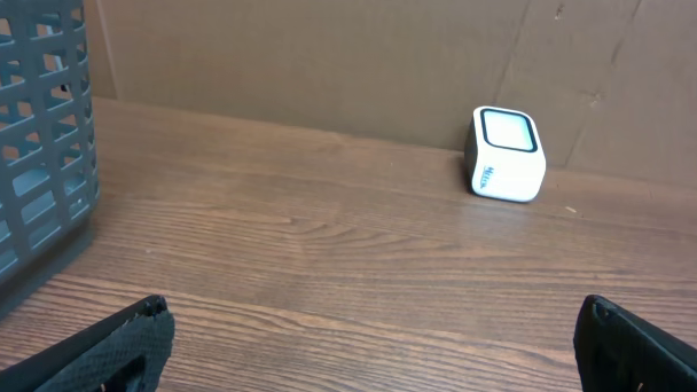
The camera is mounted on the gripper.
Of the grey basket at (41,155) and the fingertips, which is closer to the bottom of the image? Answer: the fingertips
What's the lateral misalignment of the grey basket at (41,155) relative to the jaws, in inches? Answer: left by 8.4 in
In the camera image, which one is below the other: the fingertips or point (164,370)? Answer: point (164,370)
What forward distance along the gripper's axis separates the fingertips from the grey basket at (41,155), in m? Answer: 0.163 m
